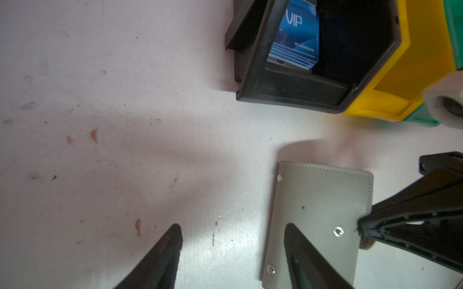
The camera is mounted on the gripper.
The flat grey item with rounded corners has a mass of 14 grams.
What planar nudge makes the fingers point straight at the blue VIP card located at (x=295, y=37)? Right: 6.6 cm / up: 10.3 cm
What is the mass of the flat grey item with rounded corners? The flat grey item has a mass of 14 grams.
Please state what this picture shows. The picture shows a flat grey item with rounded corners on a pale, speckled surface, with dark gripper parts near it and coloured bins at the top right.
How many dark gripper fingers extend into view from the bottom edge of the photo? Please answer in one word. Two
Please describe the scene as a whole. A pale surface marked with small brownish specks fills most of the view. Black, yellow and green bins stand at the top right, and the black one contains a blue item with white lettering. A flat grey item lies at the lower right, close to dark mechanical parts.
